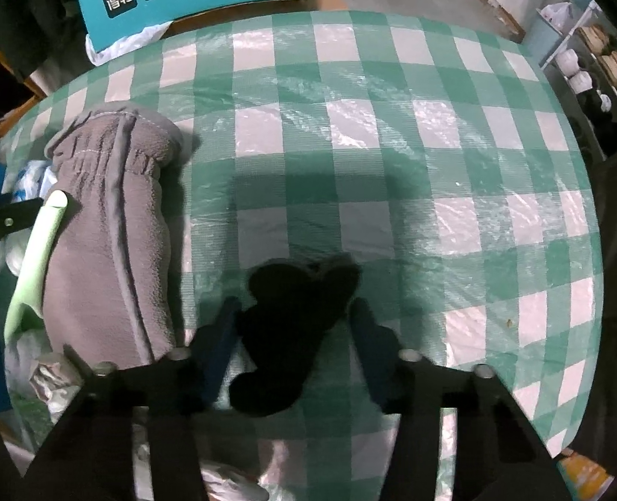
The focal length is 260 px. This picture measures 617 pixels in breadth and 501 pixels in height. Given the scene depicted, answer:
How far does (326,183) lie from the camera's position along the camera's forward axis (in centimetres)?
15.1

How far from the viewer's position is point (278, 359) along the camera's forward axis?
0.108 meters

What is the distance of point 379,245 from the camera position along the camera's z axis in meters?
0.147

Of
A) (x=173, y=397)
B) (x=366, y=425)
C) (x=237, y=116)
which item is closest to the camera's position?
(x=173, y=397)

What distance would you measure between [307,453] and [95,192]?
0.187 meters

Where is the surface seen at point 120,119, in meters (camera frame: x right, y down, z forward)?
(-0.092, -0.064, 0.094)

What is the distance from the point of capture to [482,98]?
0.144 m

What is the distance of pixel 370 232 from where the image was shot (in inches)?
5.82

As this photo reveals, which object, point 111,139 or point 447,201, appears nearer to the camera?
point 111,139

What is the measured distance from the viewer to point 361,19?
142 mm

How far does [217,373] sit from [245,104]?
0.156m

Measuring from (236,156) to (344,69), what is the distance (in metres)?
0.096

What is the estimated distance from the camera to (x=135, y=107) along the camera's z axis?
0.098m

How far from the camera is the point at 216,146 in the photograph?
15.2cm

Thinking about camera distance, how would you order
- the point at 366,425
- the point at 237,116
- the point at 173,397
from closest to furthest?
the point at 173,397 < the point at 366,425 < the point at 237,116

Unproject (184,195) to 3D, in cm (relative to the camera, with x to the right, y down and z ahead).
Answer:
(-7.8, -3.4, 15.0)

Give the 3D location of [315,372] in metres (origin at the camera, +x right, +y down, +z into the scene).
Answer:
(0.004, 0.069, 0.138)

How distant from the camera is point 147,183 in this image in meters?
0.113

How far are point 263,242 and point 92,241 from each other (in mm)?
95

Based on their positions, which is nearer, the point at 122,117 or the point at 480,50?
the point at 122,117

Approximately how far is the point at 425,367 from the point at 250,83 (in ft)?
0.610

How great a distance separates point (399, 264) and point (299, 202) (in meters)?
0.067
